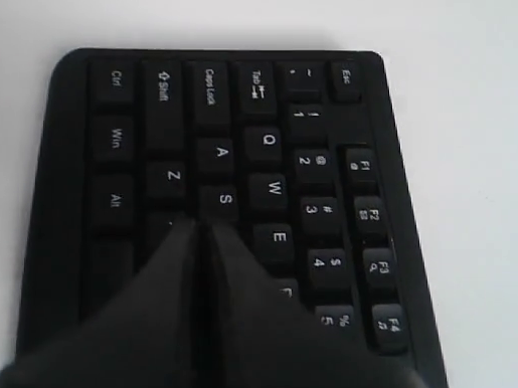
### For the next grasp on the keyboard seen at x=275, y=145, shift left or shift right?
The keyboard seen at x=275, y=145? right.

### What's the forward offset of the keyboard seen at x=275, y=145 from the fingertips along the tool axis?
0.078 m from the fingertips.

